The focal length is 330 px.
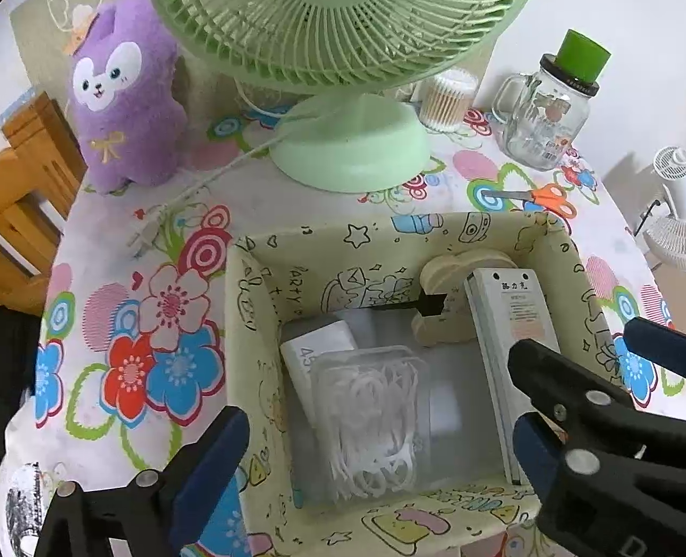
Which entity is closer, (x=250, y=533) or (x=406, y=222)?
(x=250, y=533)

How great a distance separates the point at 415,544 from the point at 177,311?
0.759 feet

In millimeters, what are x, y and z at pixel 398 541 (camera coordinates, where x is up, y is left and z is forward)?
(-100, -19, 96)

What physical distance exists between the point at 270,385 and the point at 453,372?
130 mm

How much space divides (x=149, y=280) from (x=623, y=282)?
0.486m

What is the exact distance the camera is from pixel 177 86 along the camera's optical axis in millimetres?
314

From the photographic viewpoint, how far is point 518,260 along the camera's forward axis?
199 millimetres

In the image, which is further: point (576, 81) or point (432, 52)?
point (576, 81)

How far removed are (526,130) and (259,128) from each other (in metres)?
0.309

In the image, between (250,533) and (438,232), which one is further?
(438,232)

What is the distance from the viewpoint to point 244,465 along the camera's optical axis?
0.108 m

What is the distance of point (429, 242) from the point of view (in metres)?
0.175

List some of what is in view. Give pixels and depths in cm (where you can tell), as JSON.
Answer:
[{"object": "pale green printed fabric box", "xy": [289, 546], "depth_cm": 10.0}, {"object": "white remote control", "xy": [510, 329], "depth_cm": 15.6}, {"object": "cream tape dispenser", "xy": [440, 291], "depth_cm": 19.0}, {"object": "small white box", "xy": [317, 345]}, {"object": "green desk fan", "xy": [349, 152], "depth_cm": 30.6}]

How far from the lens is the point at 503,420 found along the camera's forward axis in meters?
0.142

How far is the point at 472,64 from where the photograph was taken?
0.354 m

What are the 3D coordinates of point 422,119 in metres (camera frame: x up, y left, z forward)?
(0.202, -0.094, 0.372)

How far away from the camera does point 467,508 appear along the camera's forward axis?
113 millimetres

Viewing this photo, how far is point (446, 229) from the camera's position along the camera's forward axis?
16.9cm
